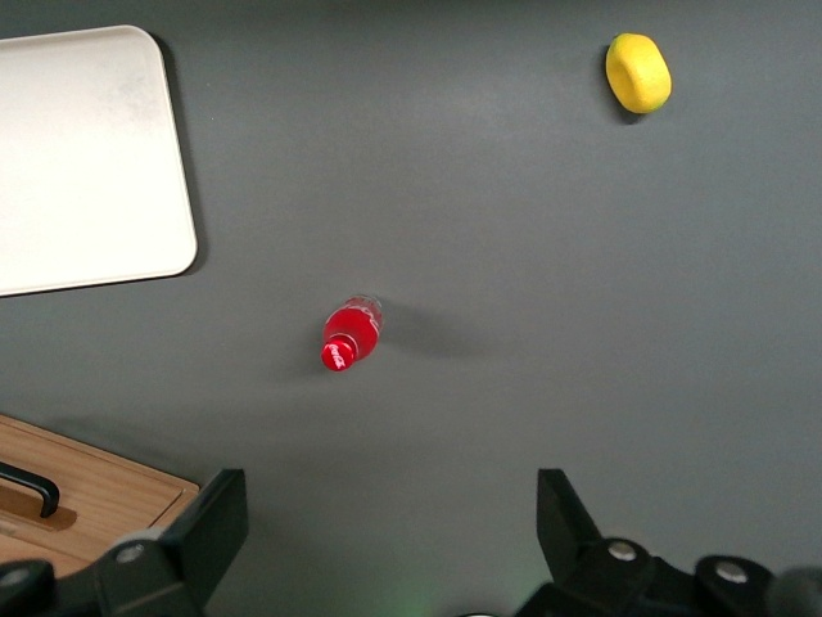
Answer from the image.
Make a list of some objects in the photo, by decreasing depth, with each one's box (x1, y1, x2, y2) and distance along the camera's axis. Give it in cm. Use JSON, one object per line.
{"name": "white tray", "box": [0, 26, 197, 296], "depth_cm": 56.2}
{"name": "wooden box", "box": [0, 415, 199, 576], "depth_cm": 54.8}
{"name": "yellow lemon", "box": [605, 33, 672, 114], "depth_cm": 50.3}
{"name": "red soda bottle", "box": [321, 296, 383, 371], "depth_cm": 43.2}

